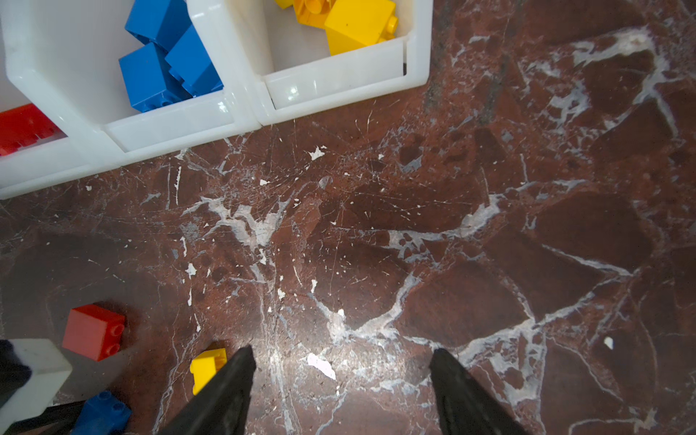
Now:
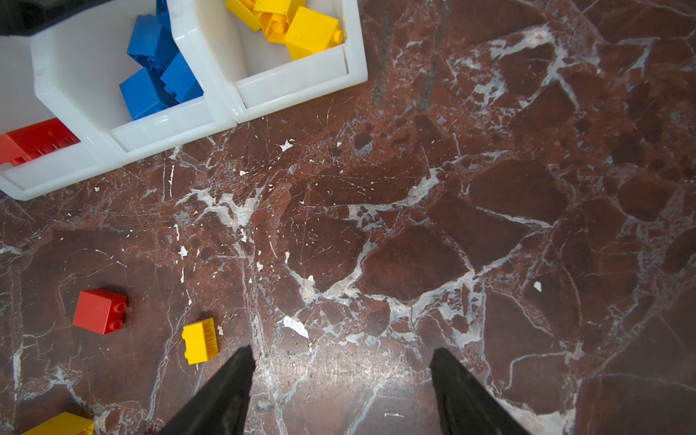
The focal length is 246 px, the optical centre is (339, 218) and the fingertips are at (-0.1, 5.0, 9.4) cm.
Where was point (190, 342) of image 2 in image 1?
[199, 376]
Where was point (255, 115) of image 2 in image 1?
[285, 118]
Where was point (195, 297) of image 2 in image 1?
[205, 323]
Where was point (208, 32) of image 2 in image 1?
[234, 9]
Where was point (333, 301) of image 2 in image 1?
[367, 340]
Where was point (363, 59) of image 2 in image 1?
[427, 59]
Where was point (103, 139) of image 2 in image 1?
[96, 136]
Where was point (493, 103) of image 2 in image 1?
[572, 120]
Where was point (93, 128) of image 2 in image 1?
[84, 122]
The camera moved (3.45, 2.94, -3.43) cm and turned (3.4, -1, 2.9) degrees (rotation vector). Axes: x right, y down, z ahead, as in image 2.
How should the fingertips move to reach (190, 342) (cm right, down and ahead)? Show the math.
In image 1: (199, 376)
Lens distortion: small
Without the rotation = (199, 376) rotated by (-3.4, 1, -2.9) degrees = (208, 403)
Shift in y = 403 - 342 = 61 px
Pixels from centre = 403 - 218 = 185 px
Depth = (focal length · move down - pixels from centre · move ahead) / shift = (246 · 2.94 - 185 · (-3.43)) / 61 = (723.24 - (-634.55)) / 61 = 1357.79 / 61 = 22.3 cm
Right of the camera ≈ -13.6 cm
Down from the camera ≈ 10.5 cm
From the fingertips = (right, down, depth) - fingertips = (-13.6, 10.5, 22.3) - (-0.1, 5.0, 9.4) = (-13.5, 5.5, 12.9) cm
Between the fingers? no
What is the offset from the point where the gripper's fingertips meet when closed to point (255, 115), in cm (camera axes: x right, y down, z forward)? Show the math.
In image 1: (285, 118)
Lens distortion: small
Without the rotation = (285, 118) rotated by (-3.4, 1, -2.9) degrees = (286, 138)
Shift in x = 286 - 255 = 31 px
Pixels from centre = 286 - 339 = -53 px
Depth = (focal length · move right - pixels from centre · move ahead) / shift = (246 · 3.45 - (-53) · (-3.43)) / 31 = (848.7 - 181.79) / 31 = 666.91 / 31 = 21.5 cm
Right of the camera ≈ -7.4 cm
Down from the camera ≈ -8.4 cm
From the fingertips = (right, down, depth) - fingertips = (-7.4, -8.4, 21.5) - (-0.1, 5.0, 9.4) = (-7.3, -13.4, 12.1) cm
Between the fingers? no
